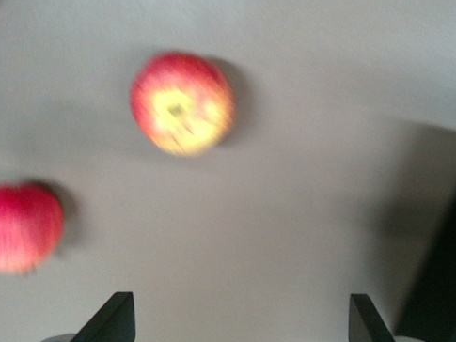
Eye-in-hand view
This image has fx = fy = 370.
Measure the gap from the fingertips to the apple at (180,98).
[A] 8.4cm
[B] 14.9cm
=> B
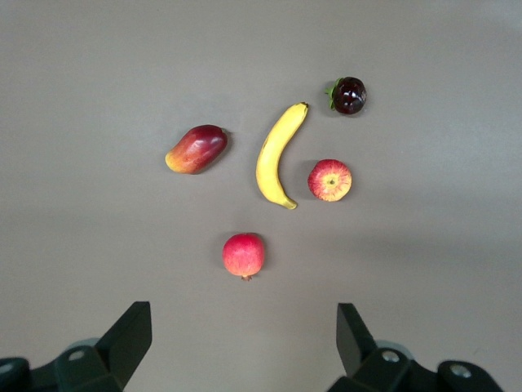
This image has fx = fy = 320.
Measure the gap from the fingertips to the apple at (330,175).
[A] 39.5cm
[B] 4.2cm
[C] 18.7cm
[D] 8.9cm
=> A
